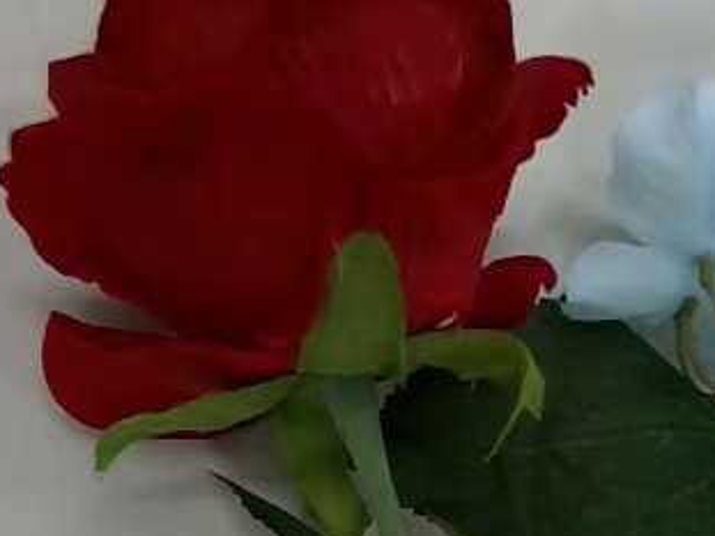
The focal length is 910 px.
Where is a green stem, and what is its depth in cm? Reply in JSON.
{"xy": [355, 408], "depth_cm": 14.5}
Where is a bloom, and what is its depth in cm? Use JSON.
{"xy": [217, 143], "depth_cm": 11.9}
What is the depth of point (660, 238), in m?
0.19
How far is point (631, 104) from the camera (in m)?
0.23
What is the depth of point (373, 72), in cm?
12.1
